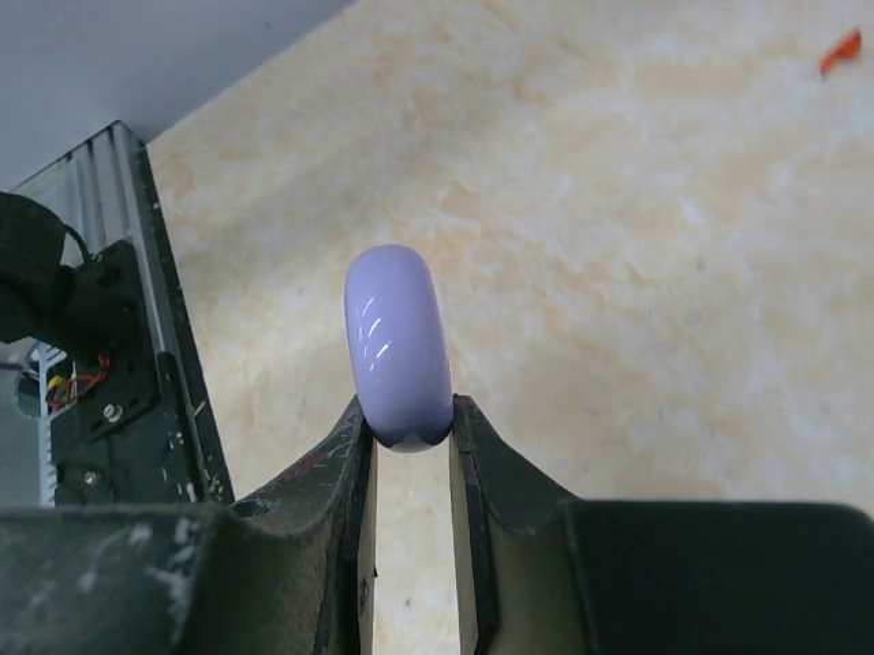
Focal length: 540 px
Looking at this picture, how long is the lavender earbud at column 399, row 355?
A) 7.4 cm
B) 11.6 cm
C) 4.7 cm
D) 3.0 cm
C

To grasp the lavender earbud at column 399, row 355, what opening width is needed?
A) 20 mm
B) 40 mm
A

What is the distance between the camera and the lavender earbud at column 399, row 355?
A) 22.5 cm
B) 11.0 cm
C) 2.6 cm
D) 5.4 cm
B

